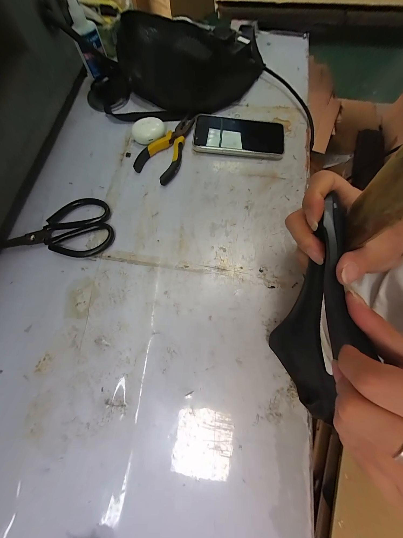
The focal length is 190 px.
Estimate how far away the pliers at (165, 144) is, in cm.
34.4
